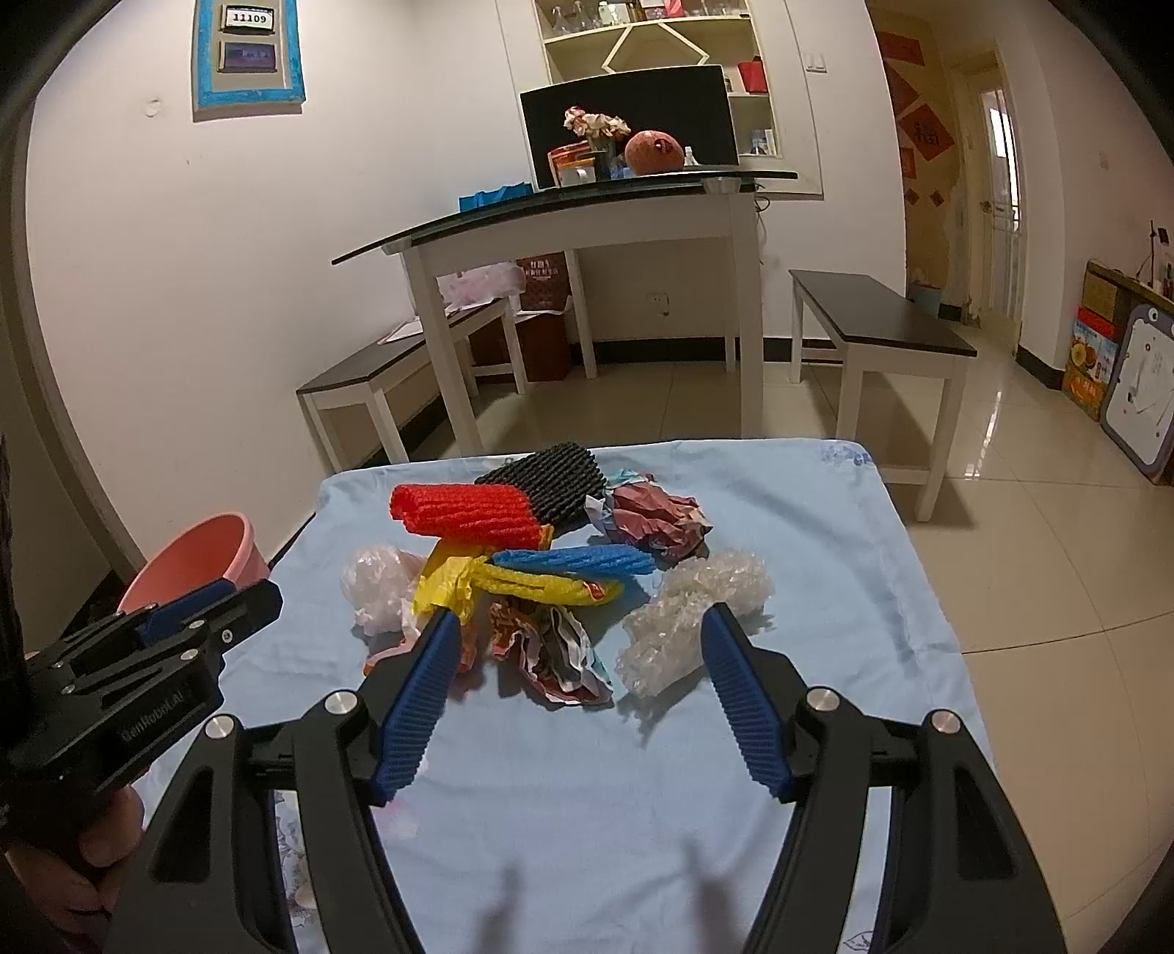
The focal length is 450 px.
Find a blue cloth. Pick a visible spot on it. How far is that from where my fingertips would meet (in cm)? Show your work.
Where the fingertips would meet: pixel (588, 622), depth ≈ 12.9 cm
Blue cloth: pixel (605, 561), depth ≈ 25.3 cm
Forward = object depth - fingertip depth = 25.3 - 12.9 = 12.4 cm
Right of the fingertips ≈ 1.0 cm
Down from the fingertips ≈ -0.1 cm
Distance = √(forward² + right² + down²) = √(12.4² + 1.0² + (-0.1)²) = 12.4 cm
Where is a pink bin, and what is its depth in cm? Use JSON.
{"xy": [218, 548], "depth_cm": 40.6}
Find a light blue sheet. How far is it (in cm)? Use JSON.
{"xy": [617, 829], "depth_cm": 16.1}
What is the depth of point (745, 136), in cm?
126.1
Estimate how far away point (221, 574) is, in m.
0.413
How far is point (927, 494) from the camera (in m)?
0.859
